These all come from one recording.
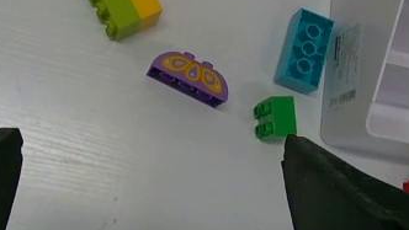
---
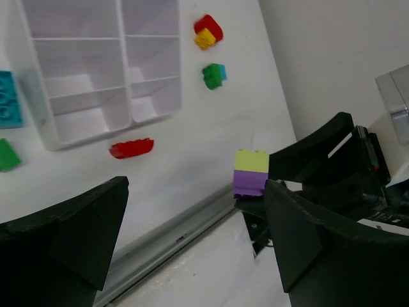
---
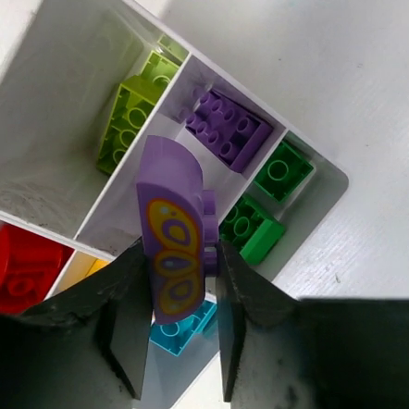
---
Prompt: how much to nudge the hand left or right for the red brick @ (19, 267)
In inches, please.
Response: left 3.5

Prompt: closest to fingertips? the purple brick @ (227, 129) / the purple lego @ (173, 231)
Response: purple lego

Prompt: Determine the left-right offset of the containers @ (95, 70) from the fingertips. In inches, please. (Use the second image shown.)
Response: left 5.8

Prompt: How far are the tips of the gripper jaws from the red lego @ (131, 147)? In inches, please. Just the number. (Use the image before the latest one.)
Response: 9.7

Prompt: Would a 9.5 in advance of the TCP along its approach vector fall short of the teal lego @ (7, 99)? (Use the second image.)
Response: no

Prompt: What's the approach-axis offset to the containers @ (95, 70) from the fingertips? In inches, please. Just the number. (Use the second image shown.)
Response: 9.0

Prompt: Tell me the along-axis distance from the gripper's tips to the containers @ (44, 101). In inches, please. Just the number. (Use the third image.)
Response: 2.1

